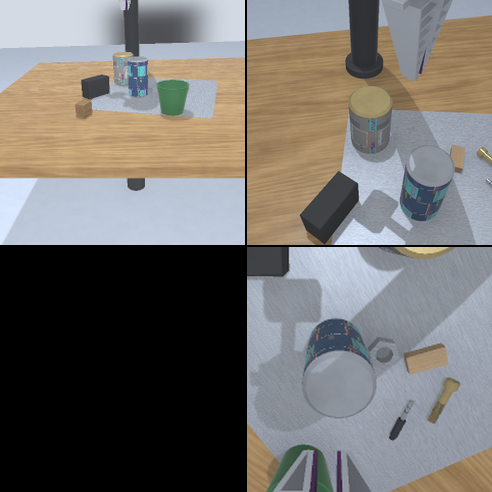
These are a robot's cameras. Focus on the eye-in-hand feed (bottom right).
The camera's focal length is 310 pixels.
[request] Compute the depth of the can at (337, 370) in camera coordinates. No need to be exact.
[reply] around 26 cm
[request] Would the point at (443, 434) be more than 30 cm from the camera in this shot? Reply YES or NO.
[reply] YES
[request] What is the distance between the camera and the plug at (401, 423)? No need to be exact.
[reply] around 42 cm
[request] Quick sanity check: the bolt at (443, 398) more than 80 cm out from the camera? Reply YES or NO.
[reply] NO
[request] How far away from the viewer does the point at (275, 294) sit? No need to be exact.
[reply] around 34 cm
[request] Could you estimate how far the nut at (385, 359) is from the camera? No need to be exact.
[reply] around 39 cm
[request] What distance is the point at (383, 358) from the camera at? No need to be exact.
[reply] around 39 cm
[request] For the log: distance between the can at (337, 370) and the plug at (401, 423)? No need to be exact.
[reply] around 19 cm
